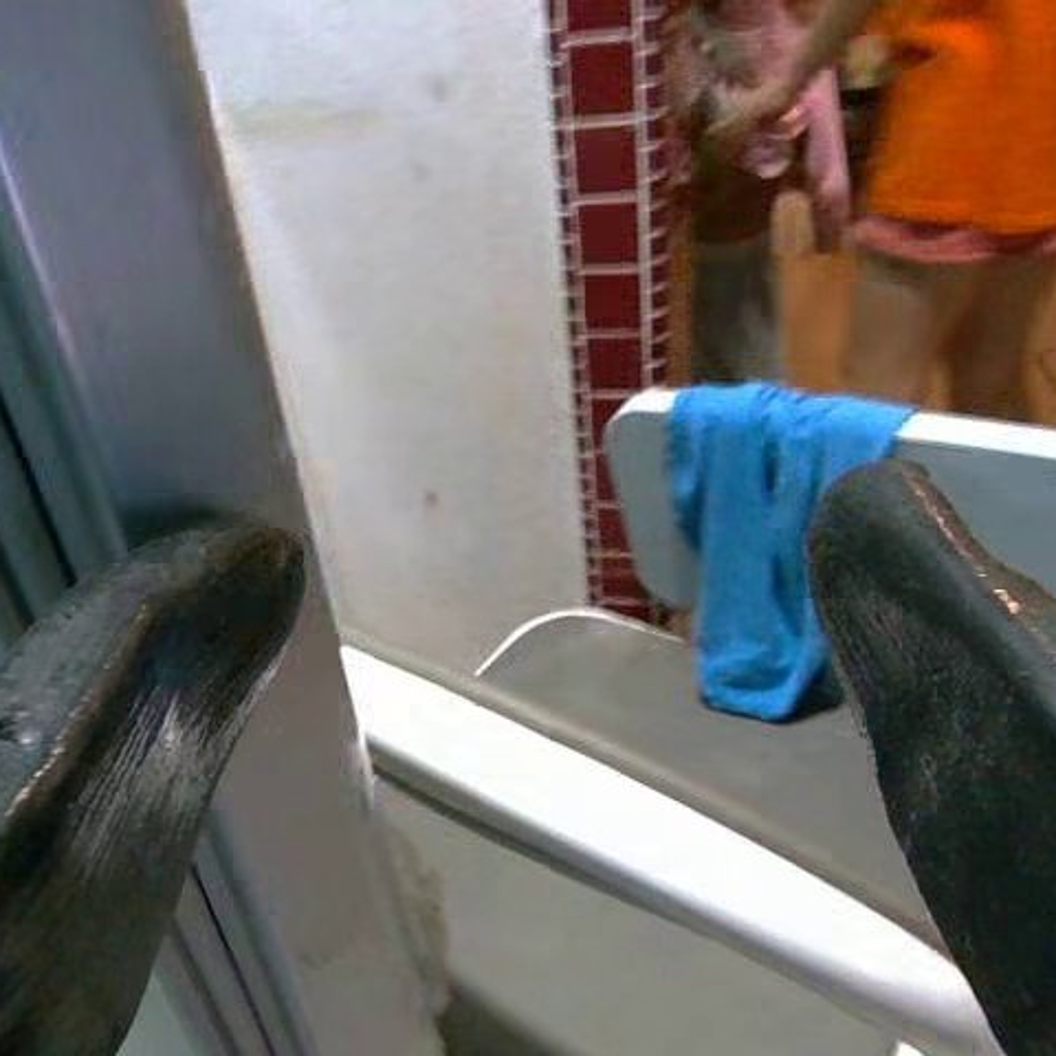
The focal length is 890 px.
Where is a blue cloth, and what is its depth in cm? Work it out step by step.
Position in the image: (766, 540)
Endpoints: (697, 684), (797, 393)
Apparent span = √((797 − 697)² + (684 − 393)²) = 308 px
Actual span ≈ 21.7 cm
Depth = focal length × actual span ÷ apparent span = 890 × 21.7 ÷ 308 = 62.7 cm
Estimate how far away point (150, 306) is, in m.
0.092
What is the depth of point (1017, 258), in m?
1.045
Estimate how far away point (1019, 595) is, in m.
0.072
